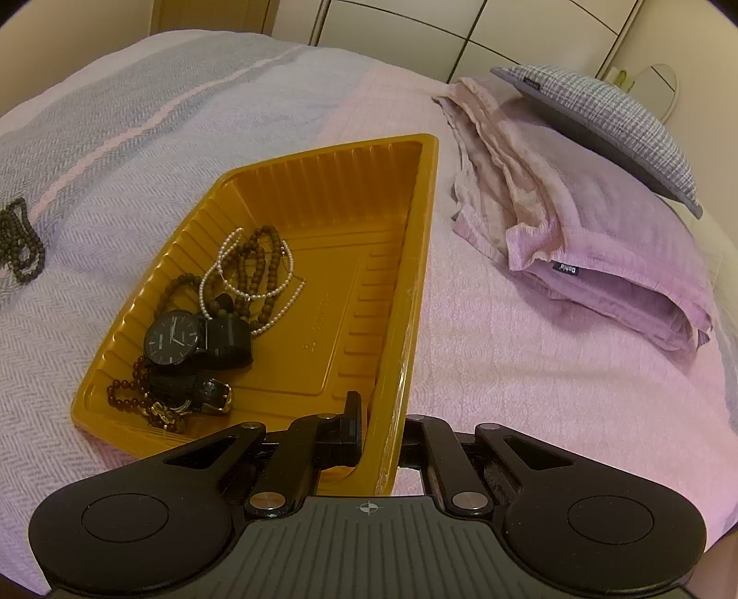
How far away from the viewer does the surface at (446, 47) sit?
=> ~61 inches
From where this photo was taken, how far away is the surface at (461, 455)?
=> ~3 inches
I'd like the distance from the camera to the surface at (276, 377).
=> ~8 inches
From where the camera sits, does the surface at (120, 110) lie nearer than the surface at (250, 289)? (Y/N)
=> N
